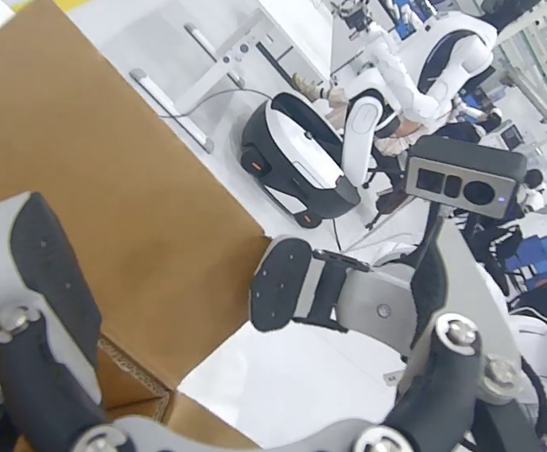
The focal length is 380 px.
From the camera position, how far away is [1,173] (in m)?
0.21

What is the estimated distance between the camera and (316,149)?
1.90 meters

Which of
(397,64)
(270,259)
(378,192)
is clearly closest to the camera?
(270,259)

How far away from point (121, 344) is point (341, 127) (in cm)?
218.0

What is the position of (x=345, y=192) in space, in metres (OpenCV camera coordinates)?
(0.367, -0.173, 1.968)

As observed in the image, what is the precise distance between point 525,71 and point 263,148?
6.67 metres

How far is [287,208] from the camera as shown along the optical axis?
204.4 cm

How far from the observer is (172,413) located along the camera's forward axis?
0.812 ft

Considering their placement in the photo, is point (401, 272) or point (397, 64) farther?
point (397, 64)

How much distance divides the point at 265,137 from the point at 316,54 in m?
0.49

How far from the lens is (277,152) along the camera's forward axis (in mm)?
1821

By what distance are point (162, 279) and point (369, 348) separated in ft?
6.86

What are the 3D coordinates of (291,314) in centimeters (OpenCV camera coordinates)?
(1.1, 5.4, 23.6)

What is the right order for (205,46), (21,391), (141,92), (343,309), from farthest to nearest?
(205,46)
(141,92)
(343,309)
(21,391)

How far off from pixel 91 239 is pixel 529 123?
752.2 cm

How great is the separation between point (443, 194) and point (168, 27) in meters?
2.20

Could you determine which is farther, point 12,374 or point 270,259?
point 270,259

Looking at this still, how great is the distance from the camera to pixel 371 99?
1757 mm

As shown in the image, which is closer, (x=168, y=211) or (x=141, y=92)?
(x=168, y=211)

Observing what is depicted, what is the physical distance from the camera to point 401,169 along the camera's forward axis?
2.62 metres

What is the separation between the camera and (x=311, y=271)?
0.24 meters

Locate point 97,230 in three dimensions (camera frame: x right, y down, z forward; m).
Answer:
(-0.113, 0.003, 0.237)

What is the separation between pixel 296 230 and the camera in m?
2.07
